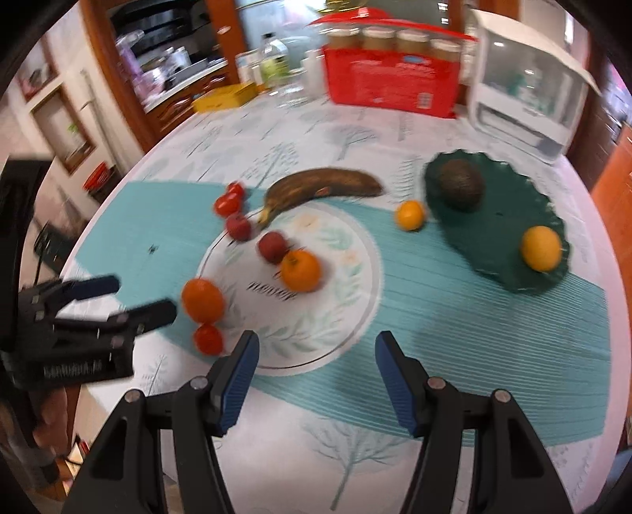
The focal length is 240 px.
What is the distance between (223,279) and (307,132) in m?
0.310

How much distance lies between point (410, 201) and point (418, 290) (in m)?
0.096

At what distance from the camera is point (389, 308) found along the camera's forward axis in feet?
0.701

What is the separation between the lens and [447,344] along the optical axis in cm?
18.8

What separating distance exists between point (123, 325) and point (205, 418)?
0.076 m

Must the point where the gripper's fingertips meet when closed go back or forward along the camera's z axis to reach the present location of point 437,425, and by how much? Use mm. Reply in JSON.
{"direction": "back", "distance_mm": 74}

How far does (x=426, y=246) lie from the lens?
24.2 centimetres

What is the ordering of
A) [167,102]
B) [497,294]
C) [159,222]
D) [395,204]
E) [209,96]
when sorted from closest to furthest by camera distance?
[497,294]
[395,204]
[159,222]
[209,96]
[167,102]

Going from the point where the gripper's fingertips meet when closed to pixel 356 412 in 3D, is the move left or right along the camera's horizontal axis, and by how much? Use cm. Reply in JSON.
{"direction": "right", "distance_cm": 3.2}

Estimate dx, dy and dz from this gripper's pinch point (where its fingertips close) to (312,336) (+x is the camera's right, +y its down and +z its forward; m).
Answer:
(-0.005, 0.020, 0.080)

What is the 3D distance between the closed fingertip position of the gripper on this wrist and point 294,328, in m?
0.090

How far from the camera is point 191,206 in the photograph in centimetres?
32.1

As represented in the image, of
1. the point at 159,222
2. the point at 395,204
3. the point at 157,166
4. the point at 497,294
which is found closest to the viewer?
the point at 497,294

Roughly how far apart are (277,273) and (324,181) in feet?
0.397

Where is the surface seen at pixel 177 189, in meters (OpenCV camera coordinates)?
(-0.244, -0.145, 0.354)

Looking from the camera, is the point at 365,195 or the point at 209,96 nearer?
the point at 365,195

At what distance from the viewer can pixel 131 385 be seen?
0.632 ft

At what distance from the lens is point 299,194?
0.274 m

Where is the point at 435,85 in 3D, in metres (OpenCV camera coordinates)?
(0.237, -0.371, 0.331)

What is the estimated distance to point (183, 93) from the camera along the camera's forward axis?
107.1cm

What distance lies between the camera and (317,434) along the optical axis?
0.543 ft

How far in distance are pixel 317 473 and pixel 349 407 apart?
66 millimetres

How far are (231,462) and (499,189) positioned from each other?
462 millimetres

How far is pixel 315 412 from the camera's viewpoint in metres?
0.175

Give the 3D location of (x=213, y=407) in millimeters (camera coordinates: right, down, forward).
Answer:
(-35, 46, 68)

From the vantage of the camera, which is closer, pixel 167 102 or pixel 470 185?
pixel 470 185

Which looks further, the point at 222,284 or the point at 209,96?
the point at 209,96
